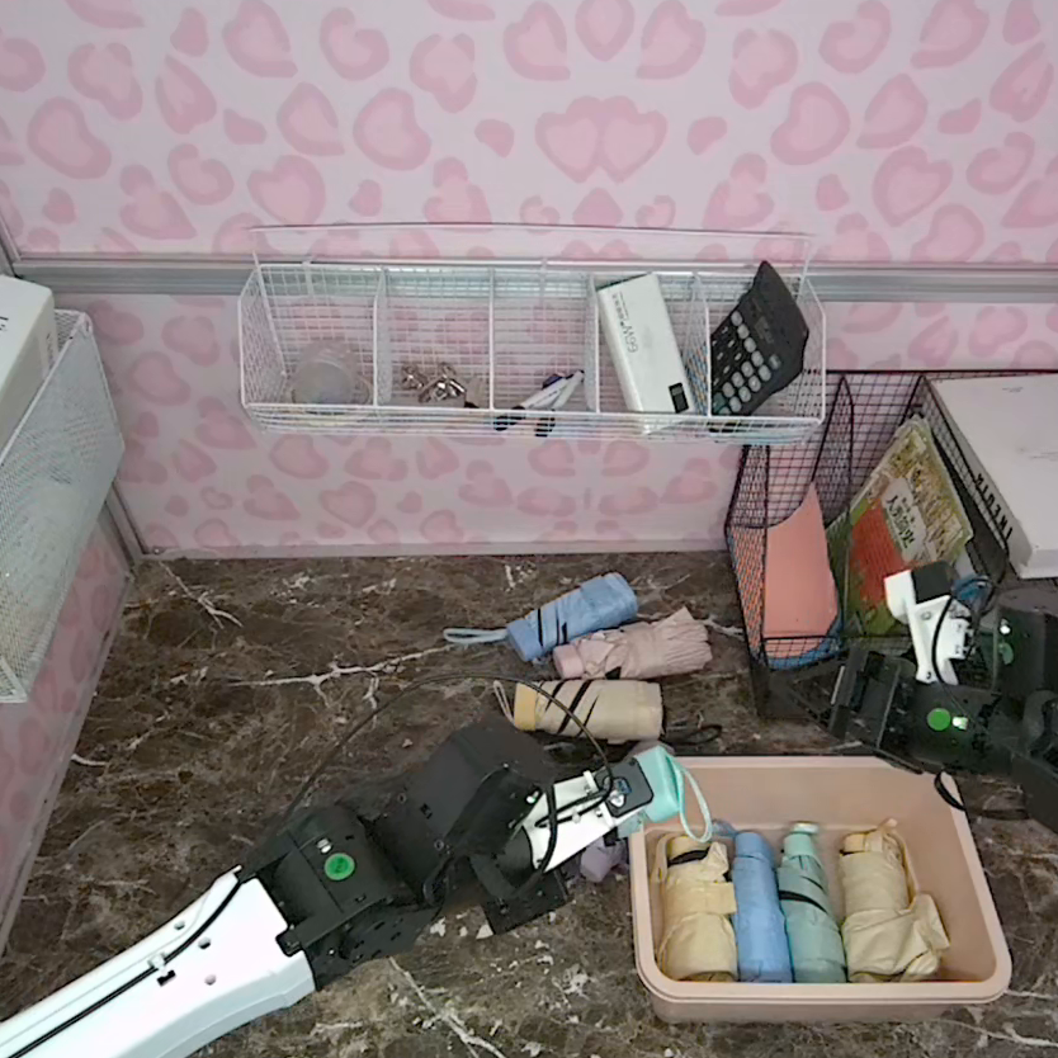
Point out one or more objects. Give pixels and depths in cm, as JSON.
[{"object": "small white box", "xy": [642, 327], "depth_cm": 92.9}, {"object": "black calculator", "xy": [755, 349], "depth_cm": 93.4}, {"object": "pink folder", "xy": [804, 586], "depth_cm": 114.3}]
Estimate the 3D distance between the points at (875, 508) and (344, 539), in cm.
67.3
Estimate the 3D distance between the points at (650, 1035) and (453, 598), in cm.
56.7
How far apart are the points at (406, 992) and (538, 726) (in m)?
0.29
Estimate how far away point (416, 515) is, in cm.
123.2
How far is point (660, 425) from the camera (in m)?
0.93
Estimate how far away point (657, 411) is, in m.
0.95
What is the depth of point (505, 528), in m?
1.25
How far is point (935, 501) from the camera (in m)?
1.00
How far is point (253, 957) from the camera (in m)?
0.46
